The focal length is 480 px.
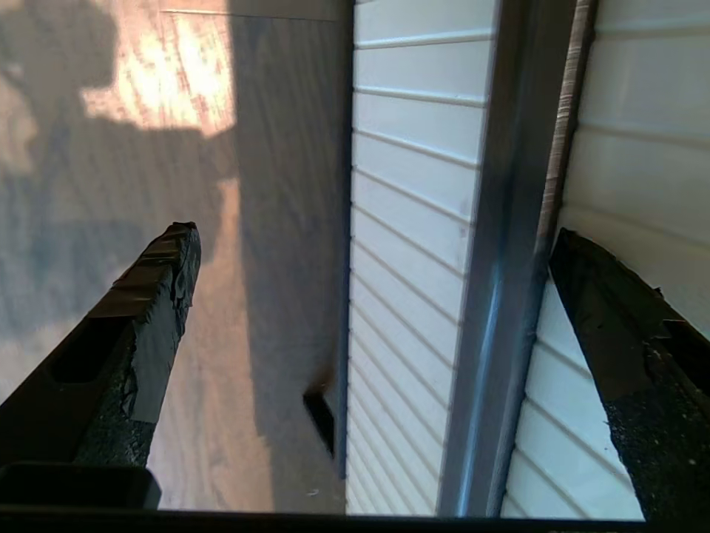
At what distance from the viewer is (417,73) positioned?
7.25 inches

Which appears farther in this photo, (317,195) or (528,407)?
(317,195)

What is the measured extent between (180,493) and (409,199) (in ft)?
1.32

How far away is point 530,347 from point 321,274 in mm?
295

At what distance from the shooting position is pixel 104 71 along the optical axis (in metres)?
0.31

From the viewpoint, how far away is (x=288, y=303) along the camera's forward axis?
1.398 ft

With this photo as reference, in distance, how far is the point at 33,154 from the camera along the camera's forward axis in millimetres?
310

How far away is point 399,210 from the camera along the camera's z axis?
0.21 meters

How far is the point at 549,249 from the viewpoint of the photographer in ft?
0.43

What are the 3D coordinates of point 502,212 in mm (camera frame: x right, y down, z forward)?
(41, -15, 136)

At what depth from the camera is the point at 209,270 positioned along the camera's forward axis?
38.7 cm

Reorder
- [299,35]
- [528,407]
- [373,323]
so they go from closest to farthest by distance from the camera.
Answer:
[528,407], [373,323], [299,35]

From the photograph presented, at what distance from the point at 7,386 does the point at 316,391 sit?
261 millimetres

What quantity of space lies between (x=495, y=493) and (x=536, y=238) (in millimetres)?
92

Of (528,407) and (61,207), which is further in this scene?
(61,207)

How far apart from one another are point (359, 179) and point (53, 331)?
27.2 centimetres

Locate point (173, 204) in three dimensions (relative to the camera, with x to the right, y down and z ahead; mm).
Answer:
(-139, -47, 358)

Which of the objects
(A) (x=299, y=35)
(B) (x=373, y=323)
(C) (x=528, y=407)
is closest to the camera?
(C) (x=528, y=407)

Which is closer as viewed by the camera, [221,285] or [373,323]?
[373,323]

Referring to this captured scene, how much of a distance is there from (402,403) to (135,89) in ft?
0.89

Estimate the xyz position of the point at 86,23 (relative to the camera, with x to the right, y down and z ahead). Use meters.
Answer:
(-0.173, -0.157, 0.297)

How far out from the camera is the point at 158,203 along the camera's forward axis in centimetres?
35.3

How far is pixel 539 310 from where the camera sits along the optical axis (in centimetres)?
14.2
